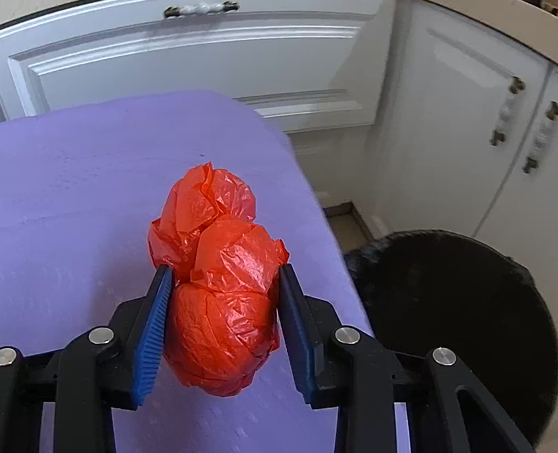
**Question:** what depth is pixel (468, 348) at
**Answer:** about 13.0 inches

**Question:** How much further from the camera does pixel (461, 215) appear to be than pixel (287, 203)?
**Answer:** about 13.3 inches

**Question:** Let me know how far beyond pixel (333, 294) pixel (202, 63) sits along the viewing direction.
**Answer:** about 12.4 inches

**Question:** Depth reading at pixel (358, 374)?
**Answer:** about 2.7 inches

